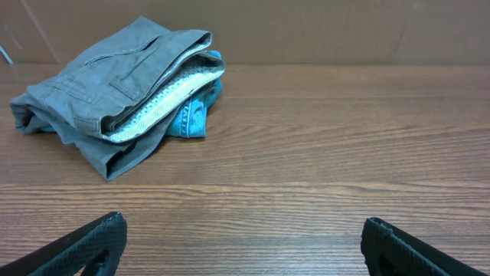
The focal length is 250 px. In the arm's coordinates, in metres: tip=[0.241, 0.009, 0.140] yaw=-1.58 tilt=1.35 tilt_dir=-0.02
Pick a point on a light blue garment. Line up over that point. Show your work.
Light blue garment: pixel (187, 126)
Where the gripper would land: below the image
Gap right in the image ~ -0.081 m
Gap up in the image ~ 0.241 m
Image right, in the arm's axes = (cos(yaw), sin(yaw)) = (cos(-1.58), sin(-1.58)) = (-0.009, -1.000)
Image up, in the arm's axes = (-sin(yaw), cos(yaw)) = (1.000, -0.009)
Move = gap right * image right + gap up * image up = -0.081 * (-0.009, -1.000) + 0.241 * (1.000, -0.009) = (0.242, 0.079) m
New position = tip + move = (0.241, 0.009) + (0.242, 0.079) = (0.483, 0.088) m
Distance to move = sqrt(0.242**2 + 0.079**2) = 0.255 m
Lined up before the move (within 0.02 m)? 0.255 >= 0.02, so no
